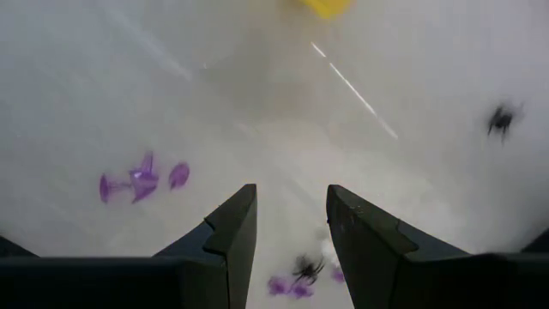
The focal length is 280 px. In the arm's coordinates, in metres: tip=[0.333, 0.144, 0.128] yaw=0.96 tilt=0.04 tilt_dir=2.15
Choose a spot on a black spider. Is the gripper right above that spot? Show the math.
Black spider: pixel (307, 271)
Spot straight below the gripper: (283, 125)
Gap right in the picture ≈ 0.025 m
Gap up in the picture ≈ -0.147 m
Picture right, in the arm's axes = (cos(yaw), sin(yaw)) = (cos(0.96), sin(0.96)) = (0.574, 0.819)
Picture up, in the arm's axes = (-sin(yaw), cos(yaw)) = (-0.819, 0.574)
Move = gap right * picture right + gap up * picture up = 0.025 * (0.574, 0.819) + (-0.147) * (-0.819, 0.574) = (0.135, -0.064) m
New position = tip + move = (0.333, 0.144) + (0.135, -0.064) = (0.468, 0.080) m
Distance to move = sqrt(0.135^2 + (-0.064)^2) = 0.149 m
Lined up (within 0.02 m)? 0.149 >= 0.02, so no
